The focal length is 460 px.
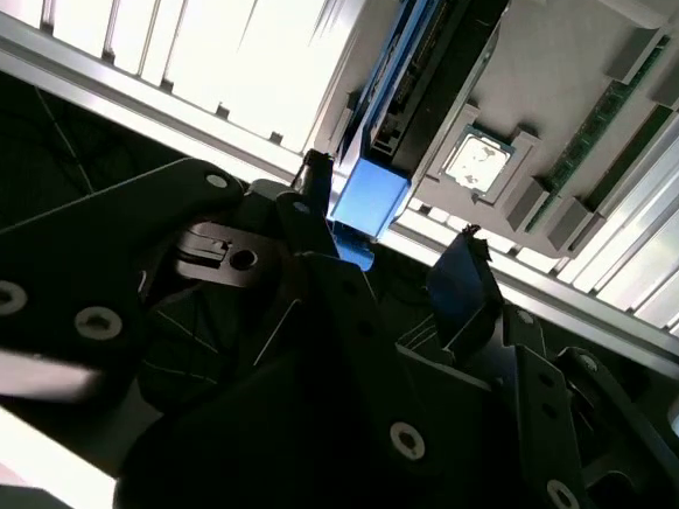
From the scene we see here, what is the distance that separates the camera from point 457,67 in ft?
0.483

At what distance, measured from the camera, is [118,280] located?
0.231 ft

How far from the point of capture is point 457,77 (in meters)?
0.149

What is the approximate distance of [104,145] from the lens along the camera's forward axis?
1.178 m

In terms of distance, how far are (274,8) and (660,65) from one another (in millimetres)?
239

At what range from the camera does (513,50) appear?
276mm

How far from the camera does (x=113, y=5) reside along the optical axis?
0.284m

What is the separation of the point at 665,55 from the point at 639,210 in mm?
108

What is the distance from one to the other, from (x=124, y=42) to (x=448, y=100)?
24.0 cm

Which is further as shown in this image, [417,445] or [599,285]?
[599,285]

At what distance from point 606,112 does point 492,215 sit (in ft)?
0.313

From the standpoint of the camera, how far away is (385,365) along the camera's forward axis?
75 millimetres

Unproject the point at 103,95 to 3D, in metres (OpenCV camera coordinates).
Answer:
(-0.160, -0.108, 0.312)

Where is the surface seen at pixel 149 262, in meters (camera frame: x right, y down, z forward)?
(-0.034, 0.001, 0.083)

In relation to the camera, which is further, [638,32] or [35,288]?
[638,32]

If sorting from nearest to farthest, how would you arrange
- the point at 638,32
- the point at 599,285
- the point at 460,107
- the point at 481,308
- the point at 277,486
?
the point at 277,486 < the point at 481,308 < the point at 460,107 < the point at 638,32 < the point at 599,285

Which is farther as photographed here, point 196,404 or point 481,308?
point 481,308

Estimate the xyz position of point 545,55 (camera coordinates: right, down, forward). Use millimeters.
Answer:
(126, -122, 277)

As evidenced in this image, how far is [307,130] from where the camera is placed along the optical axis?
1.036ft

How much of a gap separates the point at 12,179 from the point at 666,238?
4.738 ft

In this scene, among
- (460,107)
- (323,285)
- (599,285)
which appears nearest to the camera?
(323,285)

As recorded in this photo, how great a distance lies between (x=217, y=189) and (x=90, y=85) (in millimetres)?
269

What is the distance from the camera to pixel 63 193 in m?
1.245
